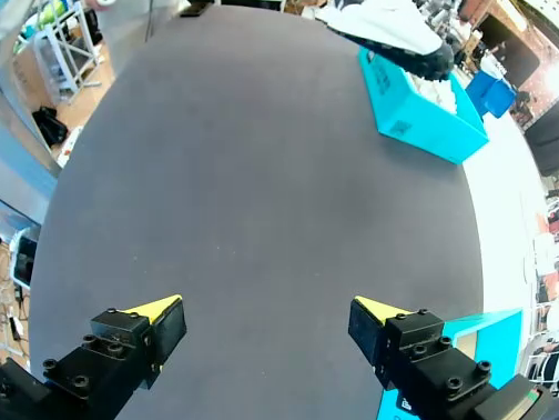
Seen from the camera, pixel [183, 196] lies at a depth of 0.340 meters.
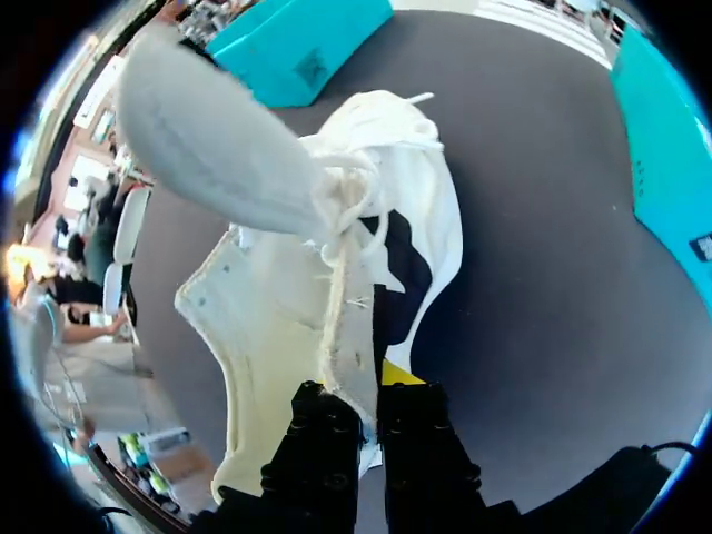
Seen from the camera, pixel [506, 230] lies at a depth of 0.167 meters.
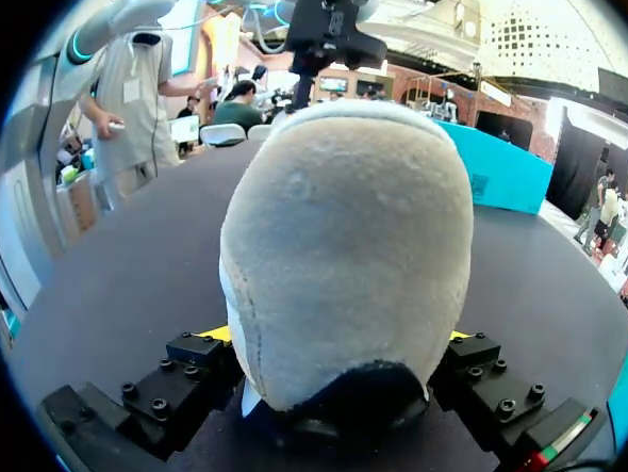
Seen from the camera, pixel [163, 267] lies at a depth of 0.178 meters.
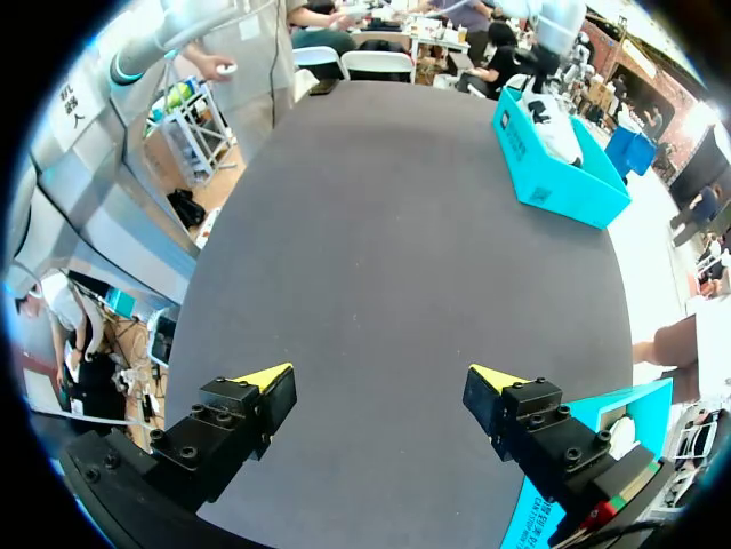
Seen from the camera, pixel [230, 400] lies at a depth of 0.061 meters.
